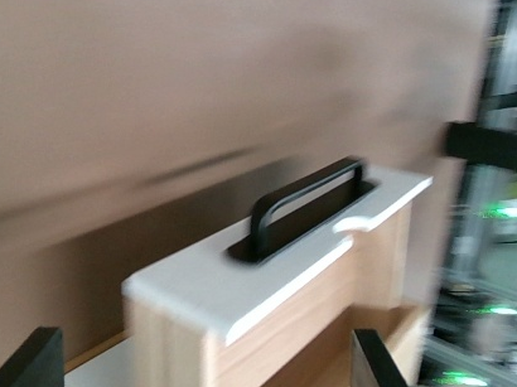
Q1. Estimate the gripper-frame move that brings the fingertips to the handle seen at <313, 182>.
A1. Right: 6.7 centimeters; up: 2.0 centimeters; forward: 22.0 centimeters

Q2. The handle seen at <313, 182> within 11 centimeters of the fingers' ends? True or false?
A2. False

